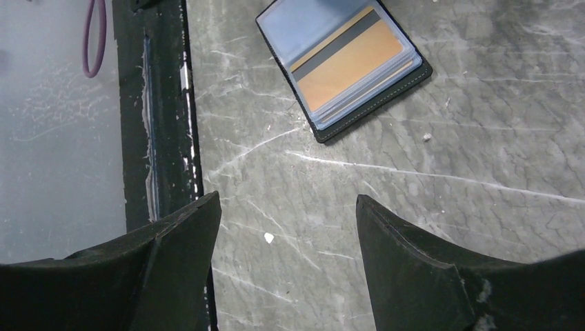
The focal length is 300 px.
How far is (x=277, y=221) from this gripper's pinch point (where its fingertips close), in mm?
130

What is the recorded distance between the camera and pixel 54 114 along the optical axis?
0.469 metres

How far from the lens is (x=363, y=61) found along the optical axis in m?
0.237

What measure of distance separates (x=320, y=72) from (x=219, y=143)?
0.429 feet

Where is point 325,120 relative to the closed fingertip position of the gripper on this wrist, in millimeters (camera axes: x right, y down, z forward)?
(29, -55, 100)

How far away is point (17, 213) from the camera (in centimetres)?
48.9

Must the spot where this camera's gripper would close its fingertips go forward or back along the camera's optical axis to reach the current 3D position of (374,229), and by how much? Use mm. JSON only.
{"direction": "back", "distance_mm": 39}

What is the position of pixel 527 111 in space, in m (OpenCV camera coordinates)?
(0.154, -0.035, 0.199)

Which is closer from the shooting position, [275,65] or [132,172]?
[275,65]

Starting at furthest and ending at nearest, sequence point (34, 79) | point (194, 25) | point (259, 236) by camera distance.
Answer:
point (34, 79) → point (194, 25) → point (259, 236)

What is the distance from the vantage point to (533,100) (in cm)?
19.9

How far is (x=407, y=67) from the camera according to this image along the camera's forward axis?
0.225 metres

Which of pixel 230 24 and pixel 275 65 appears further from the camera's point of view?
pixel 230 24

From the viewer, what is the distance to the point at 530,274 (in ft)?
0.133

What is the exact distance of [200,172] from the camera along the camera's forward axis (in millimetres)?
324

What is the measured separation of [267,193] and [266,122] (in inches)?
2.71

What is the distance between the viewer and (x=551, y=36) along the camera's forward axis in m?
0.198

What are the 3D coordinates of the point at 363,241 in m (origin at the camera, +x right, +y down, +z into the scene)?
(0.029, 0.034, 0.131)

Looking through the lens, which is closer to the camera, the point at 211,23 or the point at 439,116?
the point at 439,116

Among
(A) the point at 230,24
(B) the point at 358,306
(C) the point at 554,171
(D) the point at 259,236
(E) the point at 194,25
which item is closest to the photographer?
(C) the point at 554,171

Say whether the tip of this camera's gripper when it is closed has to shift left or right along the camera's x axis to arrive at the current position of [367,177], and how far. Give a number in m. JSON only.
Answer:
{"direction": "right", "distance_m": 0.062}

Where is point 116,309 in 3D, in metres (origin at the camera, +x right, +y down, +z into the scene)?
(-0.040, 0.032, 0.065)

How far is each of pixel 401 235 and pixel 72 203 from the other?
18.97 inches

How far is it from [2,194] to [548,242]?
75.5cm

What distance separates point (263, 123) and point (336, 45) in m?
0.098

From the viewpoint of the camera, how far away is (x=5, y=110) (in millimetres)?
553

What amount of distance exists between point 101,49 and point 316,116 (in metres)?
0.370
